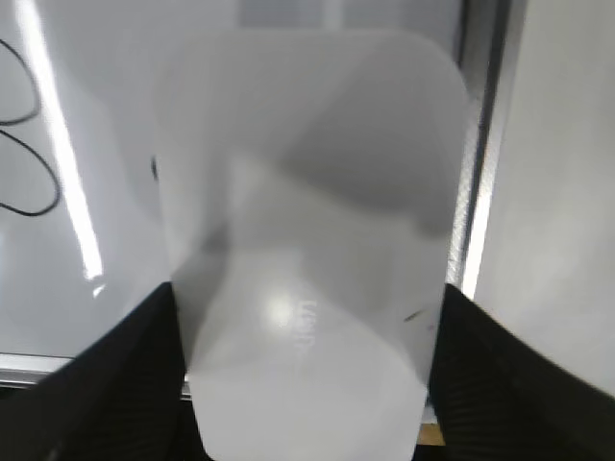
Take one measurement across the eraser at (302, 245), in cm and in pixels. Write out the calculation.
True span ~ 5.8 cm
Edges: (169, 245), (448, 245)
Apparent span = 448 - 169 = 279 px
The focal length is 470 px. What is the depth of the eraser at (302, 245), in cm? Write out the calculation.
Depth = focal length * true span / apparent span = 470 * 5.8 / 279 = 9.8 cm
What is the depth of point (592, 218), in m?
0.19
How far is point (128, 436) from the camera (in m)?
0.08
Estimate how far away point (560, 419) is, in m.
0.06
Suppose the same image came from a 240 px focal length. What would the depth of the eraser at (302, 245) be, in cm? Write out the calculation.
Depth = focal length * true span / apparent span = 240 * 5.8 / 279 = 5.0 cm
